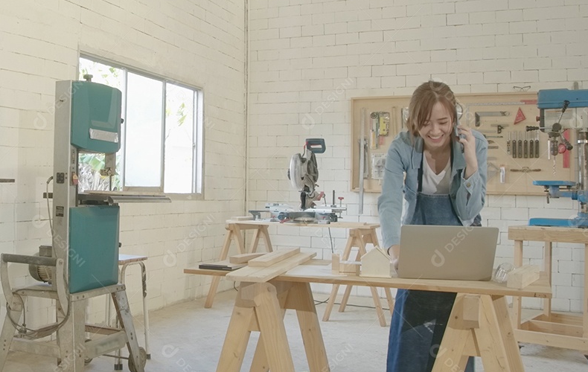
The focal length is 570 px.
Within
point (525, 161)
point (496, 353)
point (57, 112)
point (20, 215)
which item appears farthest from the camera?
point (525, 161)

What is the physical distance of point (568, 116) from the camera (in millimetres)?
4398

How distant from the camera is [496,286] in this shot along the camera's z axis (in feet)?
6.26

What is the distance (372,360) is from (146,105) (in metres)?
2.92

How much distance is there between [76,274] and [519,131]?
15.1ft

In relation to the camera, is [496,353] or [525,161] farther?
[525,161]

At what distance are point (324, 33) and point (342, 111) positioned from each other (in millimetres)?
919

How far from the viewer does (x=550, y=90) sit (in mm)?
4300

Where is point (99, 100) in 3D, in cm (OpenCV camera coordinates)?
(-104, -46, 299)

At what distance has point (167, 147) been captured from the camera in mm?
5480

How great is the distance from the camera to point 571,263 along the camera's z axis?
575 centimetres

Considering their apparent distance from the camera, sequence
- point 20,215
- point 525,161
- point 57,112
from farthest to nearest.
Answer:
point 525,161
point 20,215
point 57,112

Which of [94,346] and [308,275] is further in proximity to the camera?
[94,346]

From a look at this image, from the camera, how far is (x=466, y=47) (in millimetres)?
6065

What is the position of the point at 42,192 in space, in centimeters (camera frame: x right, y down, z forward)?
(-175, 4, 387)

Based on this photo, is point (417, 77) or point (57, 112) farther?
point (417, 77)

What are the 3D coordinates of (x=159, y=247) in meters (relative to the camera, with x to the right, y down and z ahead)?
(-1.23, 0.56, 5.19)

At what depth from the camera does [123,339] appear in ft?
10.5

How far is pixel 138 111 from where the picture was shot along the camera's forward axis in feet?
16.4

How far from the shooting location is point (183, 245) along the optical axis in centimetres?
558

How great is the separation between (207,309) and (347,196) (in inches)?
80.9

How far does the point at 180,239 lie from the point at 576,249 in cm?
385

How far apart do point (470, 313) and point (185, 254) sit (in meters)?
4.00
